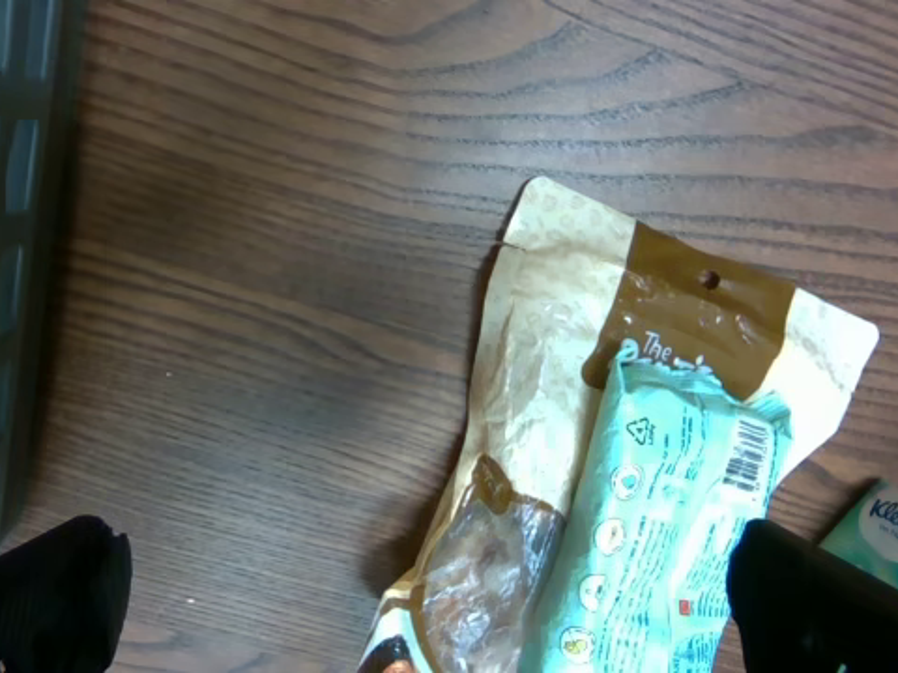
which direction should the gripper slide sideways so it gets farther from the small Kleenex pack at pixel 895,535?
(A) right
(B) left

B

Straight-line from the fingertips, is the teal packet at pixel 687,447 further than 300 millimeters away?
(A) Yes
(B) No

B

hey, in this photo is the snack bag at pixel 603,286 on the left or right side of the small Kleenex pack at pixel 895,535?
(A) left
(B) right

A

